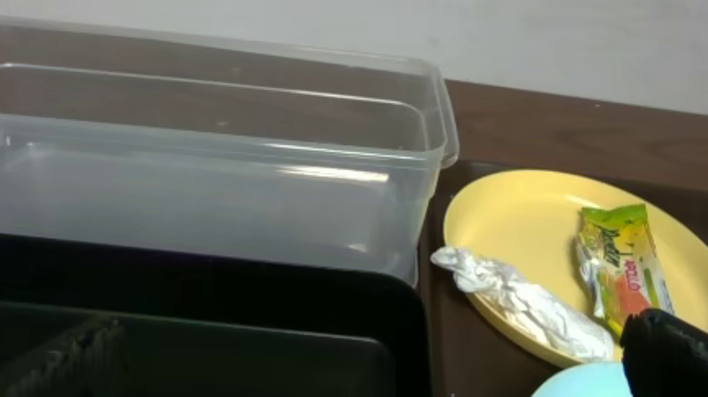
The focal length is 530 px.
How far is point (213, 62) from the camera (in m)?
0.383
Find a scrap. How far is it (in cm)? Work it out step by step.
Position in the image: (525, 303)
Endpoints: (510, 325), (537, 284)
Size in pixels = sqrt((537 - 510)**2 + (325 - 284)**2) = 49 px
Real size ~ 2.7 cm
Depth = focal length * real size / size in pixels = 530 * 2.7 / 49 = 29.2 cm
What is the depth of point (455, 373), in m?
0.279
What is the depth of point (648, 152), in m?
0.516
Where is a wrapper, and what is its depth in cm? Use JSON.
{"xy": [617, 263], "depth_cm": 35.3}
